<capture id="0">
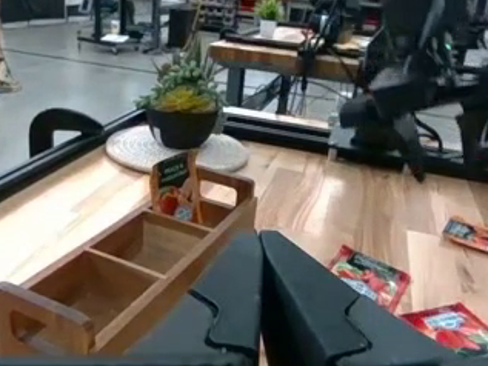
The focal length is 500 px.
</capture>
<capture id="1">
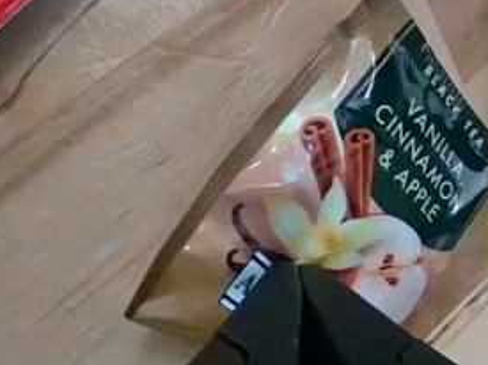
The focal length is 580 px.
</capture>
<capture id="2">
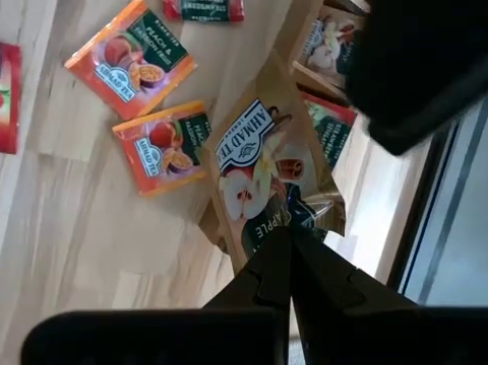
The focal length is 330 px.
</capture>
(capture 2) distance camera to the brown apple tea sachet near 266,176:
4.4 in
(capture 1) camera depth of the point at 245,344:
2.8 in
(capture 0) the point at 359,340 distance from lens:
2.5 in
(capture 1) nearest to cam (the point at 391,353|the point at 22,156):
the point at 391,353
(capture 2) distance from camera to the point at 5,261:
10.2 in
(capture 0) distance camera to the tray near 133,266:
13.7 in
